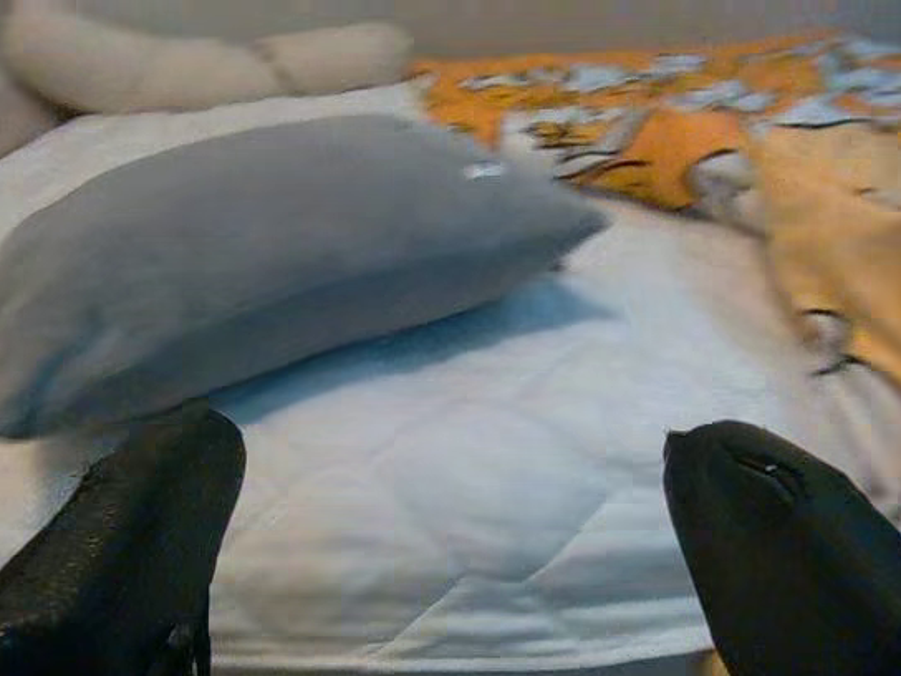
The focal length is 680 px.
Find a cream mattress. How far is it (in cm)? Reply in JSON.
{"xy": [451, 509], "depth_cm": 37.8}
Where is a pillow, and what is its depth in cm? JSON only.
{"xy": [212, 264], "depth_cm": 36.7}
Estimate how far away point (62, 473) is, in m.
0.402
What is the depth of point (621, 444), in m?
0.395
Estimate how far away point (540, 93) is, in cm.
102.4
